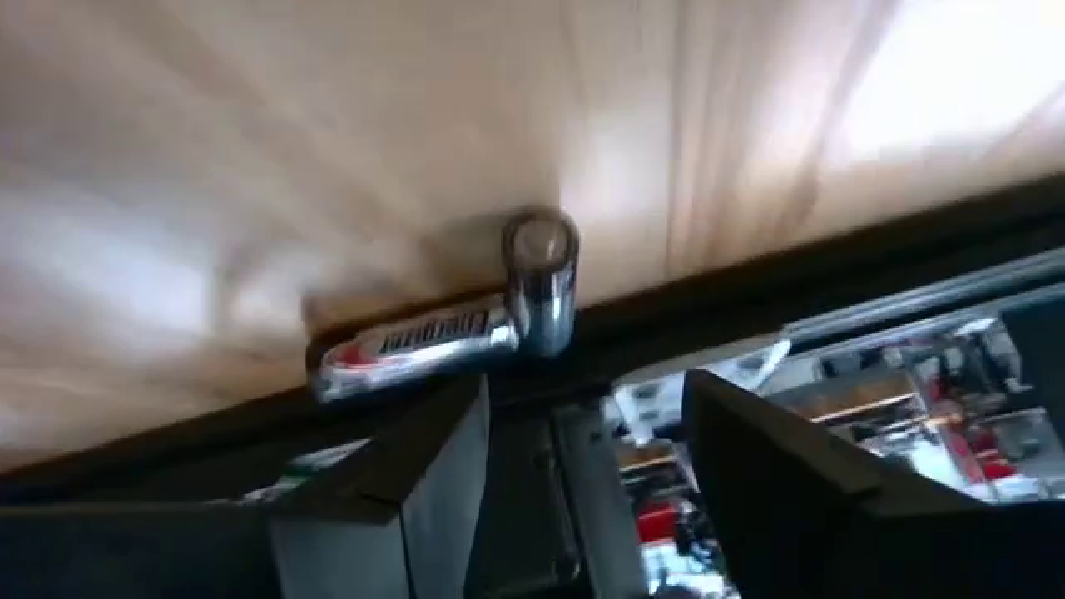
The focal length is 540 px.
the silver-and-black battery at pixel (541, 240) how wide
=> 14 mm.
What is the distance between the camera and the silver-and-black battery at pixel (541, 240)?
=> 105 mm.
